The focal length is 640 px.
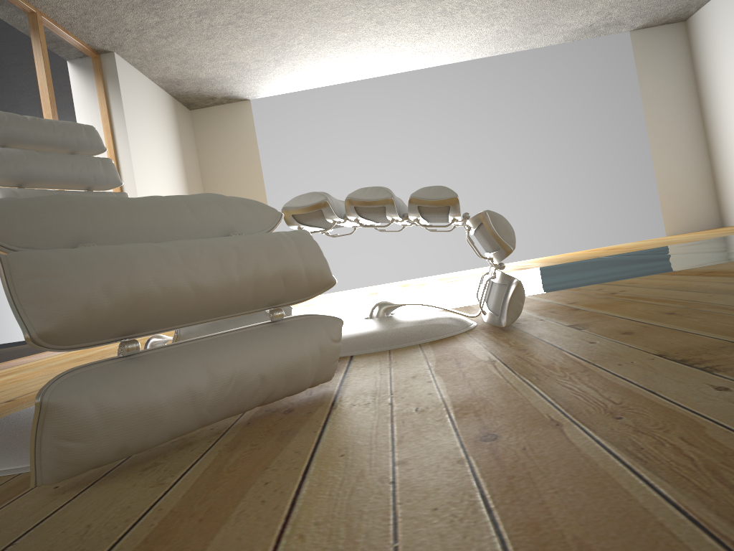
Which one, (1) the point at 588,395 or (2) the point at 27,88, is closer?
(1) the point at 588,395

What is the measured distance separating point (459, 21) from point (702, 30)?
3.01 meters

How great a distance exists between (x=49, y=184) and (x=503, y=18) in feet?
17.2

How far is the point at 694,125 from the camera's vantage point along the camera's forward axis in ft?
24.4

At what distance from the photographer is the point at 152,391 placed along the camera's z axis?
83cm

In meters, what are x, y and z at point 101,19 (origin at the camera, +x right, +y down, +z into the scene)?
(-2.05, -1.83, 4.89)

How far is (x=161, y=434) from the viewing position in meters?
0.85

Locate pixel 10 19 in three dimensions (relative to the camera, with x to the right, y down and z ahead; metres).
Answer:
(-2.37, -1.58, 4.22)

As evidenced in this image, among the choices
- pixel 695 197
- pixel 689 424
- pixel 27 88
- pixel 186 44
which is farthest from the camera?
pixel 695 197

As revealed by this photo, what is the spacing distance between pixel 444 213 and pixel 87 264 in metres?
0.98

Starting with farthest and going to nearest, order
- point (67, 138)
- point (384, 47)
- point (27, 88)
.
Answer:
1. point (384, 47)
2. point (27, 88)
3. point (67, 138)

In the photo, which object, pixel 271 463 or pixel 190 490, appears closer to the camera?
pixel 190 490

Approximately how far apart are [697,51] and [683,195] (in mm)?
1648

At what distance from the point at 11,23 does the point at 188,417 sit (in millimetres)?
4334

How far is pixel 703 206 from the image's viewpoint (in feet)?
24.3

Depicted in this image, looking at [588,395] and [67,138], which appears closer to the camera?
[588,395]

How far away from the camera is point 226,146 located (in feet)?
25.0

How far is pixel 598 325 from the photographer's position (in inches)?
55.2

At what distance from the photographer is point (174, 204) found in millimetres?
1070

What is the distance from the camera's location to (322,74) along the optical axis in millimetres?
7135

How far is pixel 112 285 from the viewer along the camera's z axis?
2.67 ft

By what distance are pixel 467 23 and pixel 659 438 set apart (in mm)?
6266

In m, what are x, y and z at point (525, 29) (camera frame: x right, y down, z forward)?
(1.70, -2.42, 6.80)
